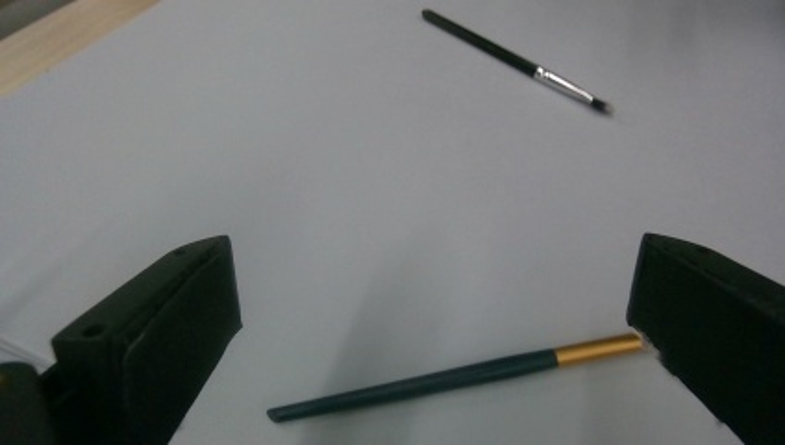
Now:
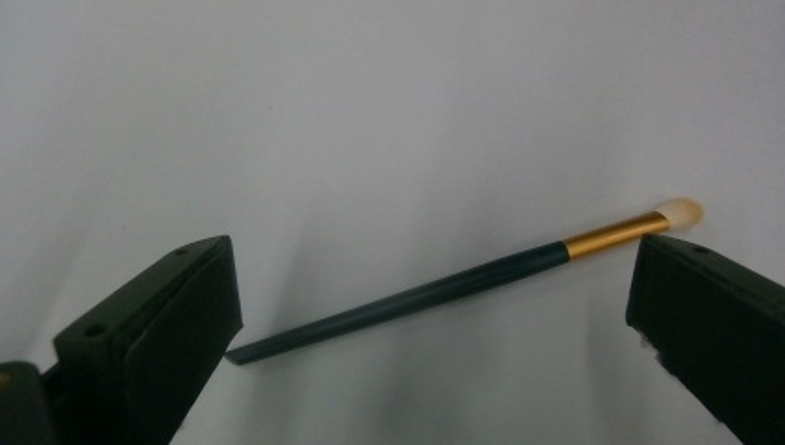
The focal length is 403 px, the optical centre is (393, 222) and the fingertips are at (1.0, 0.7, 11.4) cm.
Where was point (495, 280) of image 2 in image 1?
[494, 375]
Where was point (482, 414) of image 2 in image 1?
out of view
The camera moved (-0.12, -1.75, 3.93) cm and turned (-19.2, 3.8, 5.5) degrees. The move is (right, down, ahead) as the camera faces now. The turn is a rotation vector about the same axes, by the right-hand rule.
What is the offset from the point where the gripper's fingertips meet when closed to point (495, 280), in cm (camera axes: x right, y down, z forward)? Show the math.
Same point in image 1: (494, 375)
Lens distortion: small
Corrected for the turn = (494, 375) rotated by (19.2, -3.8, -5.5) degrees = (467, 224)
Disparity in y = 224 − 280 = -56 px
Pixels from centre = 224 − 222 = 2 px
Depth = (focal length × move down − pixels from centre × move ahead) / disparity = (403 × (-1.75) − 2 × 3.93) / (-56) = (-705.25 − 7.86) / (-56) = -713.11 / (-56) = 12.7 cm
Right of the camera = (x − centre x) × depth / focal length = (495 − 393) × 12.7 / 403 = 3.2 cm
Down from the camera = (y − centre y) × depth / focal length = (280 − 222) × 12.7 / 403 = 1.8 cm
Offset = (right, down, depth) − fingertips = (3.2, 1.8, 12.7) − (1.0, 0.7, 11.4) = (2.2, 1.1, 1.3) cm
Between the fingers? maybe
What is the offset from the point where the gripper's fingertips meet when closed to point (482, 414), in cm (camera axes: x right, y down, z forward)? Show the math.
Same point in image 1: out of view, so can't triangulate
Depth by eye ≈ 12.0 cm
Right of the camera = (x − centre x) × depth / focal length = (482 − 393) × 12.0 / 403 = 2.7 cm
Down from the camera = (y − centre y) × depth / focal length = (414 − 222) × 12.0 / 403 = 5.7 cm
Offset = (right, down, depth) − fingertips = (2.7, 5.7, 12.0) − (1.0, 0.7, 11.4) = (1.7, 5.0, 0.6) cm
Between the fingers? no
